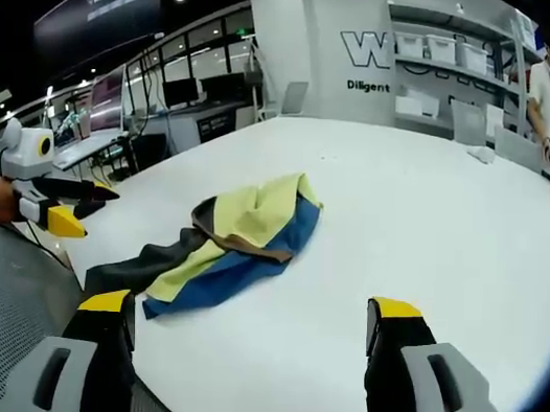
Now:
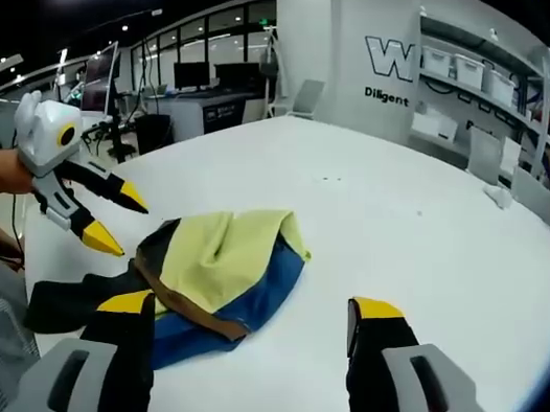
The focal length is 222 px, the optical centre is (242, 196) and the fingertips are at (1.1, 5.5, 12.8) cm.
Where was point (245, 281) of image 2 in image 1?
[281, 219]
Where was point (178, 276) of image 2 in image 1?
[230, 226]
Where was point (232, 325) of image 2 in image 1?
[278, 252]
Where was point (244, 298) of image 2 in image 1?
[282, 233]
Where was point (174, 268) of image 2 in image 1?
[223, 223]
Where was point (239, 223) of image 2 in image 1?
[266, 186]
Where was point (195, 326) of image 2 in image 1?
[251, 257]
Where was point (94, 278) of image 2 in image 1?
[153, 248]
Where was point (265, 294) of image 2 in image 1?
[296, 230]
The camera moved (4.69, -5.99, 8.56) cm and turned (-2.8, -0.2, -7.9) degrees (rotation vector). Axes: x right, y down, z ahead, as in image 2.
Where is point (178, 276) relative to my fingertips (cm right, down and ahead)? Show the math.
Match in image 1: (230, 226)
Lens distortion: too large to triangulate
Depth by eye ≈ 21.7 cm
Right of the camera ≈ -6.8 cm
Down from the camera ≈ 8.5 cm
Offset = (right, down, depth) - fingertips = (-6.8, 8.5, 21.7) - (1.1, 5.5, 12.8) = (-7.9, 3.0, 8.9) cm
Is that point where the fingertips would close? no
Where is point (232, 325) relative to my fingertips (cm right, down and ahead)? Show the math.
Match in image 1: (278, 252)
Lens distortion: too large to triangulate
Depth by eye ≈ 18.2 cm
Right of the camera ≈ -0.9 cm
Down from the camera ≈ 12.1 cm
Offset = (right, down, depth) - fingertips = (-0.9, 12.1, 18.2) - (1.1, 5.5, 12.8) = (-2.0, 6.6, 5.4) cm
Is that point where the fingertips would close? no
